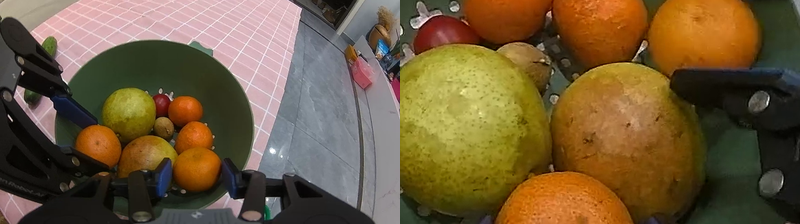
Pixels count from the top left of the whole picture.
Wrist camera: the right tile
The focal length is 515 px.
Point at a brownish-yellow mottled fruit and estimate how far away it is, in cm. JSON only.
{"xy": [627, 141], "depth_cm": 17.9}
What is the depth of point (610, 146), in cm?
18.0
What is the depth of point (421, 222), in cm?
19.6
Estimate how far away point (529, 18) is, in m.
0.222
